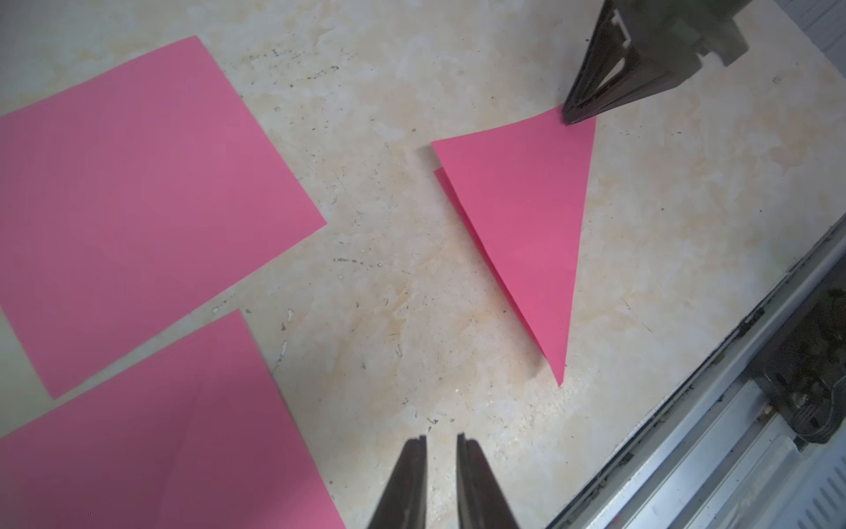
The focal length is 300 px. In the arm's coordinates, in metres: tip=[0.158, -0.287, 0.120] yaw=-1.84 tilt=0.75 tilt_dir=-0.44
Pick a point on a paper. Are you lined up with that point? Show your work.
Paper: pixel (154, 199)
Where the gripper would land if lowered vertically: (404, 401)
Offset right in the picture: about -0.176 m
Offset up in the picture: about 0.126 m
Picture right, in the arm's axes = (cos(yaw), sin(yaw)) = (cos(-1.84), sin(-1.84)) = (-0.266, -0.964)
Picture up, in the arm's axes = (-sin(yaw), cos(yaw)) = (0.964, -0.266)
Move = offset right * picture right + offset up * picture up = -0.176 * (-0.266, -0.964) + 0.126 * (0.964, -0.266) = (0.168, 0.136) m
New position = tip + move = (0.158, -0.287) + (0.168, 0.136) = (0.326, -0.151) m
Length of the move = sqrt(0.168^2 + 0.136^2) = 0.216 m
Lined up (within 0.02 m)? 0.216 >= 0.02, so no
